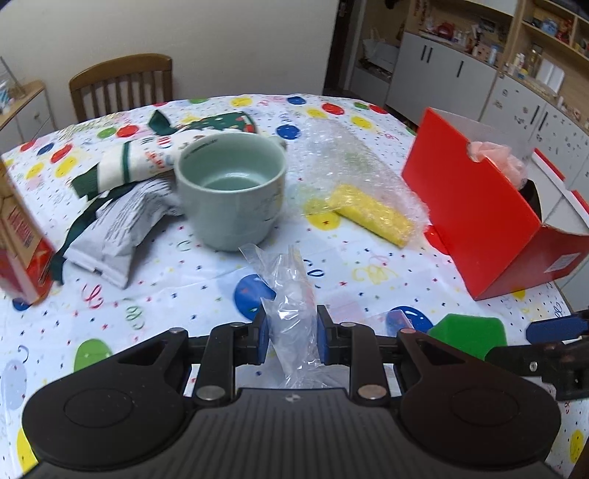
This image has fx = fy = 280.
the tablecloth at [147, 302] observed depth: 191 mm
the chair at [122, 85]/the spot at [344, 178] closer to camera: The spot at [344, 178]
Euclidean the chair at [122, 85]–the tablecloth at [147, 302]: 1087 mm
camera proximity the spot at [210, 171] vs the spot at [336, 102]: The spot at [210, 171]
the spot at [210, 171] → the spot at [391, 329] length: 206 mm
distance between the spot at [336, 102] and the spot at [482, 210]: 408 mm
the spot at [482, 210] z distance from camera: 215 mm
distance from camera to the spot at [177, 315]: 189 mm
